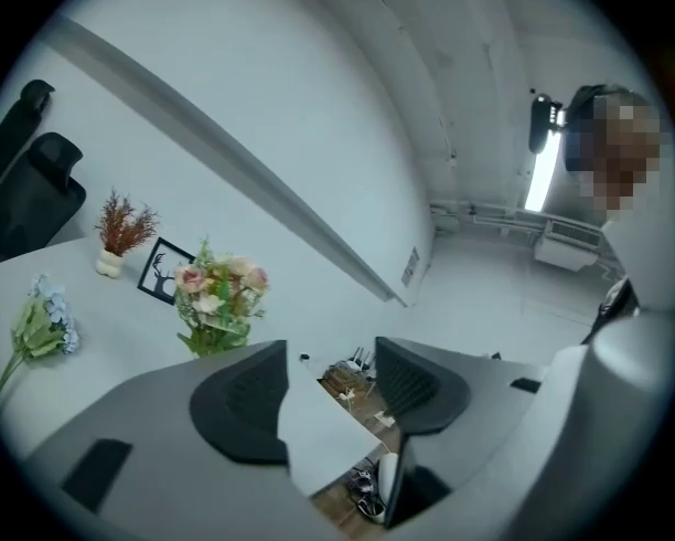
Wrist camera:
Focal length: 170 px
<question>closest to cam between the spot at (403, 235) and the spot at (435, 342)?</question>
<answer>The spot at (403, 235).</answer>
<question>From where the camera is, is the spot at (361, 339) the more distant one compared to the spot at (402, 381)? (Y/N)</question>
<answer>Y.</answer>
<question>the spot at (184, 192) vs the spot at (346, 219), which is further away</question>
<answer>The spot at (346, 219).</answer>
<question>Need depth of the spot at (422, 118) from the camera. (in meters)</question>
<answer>1.23 m.</answer>
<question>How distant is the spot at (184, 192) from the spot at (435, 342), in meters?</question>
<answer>3.11 m.</answer>
